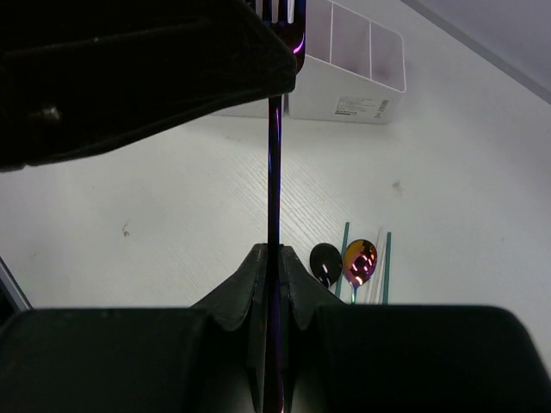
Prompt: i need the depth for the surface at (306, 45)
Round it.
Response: 39 cm

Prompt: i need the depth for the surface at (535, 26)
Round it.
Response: 46 cm

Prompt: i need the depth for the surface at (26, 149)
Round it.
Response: 7 cm

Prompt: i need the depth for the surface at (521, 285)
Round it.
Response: 39 cm

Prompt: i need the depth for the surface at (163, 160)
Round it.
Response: 46 cm

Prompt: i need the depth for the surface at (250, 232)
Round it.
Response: 43 cm

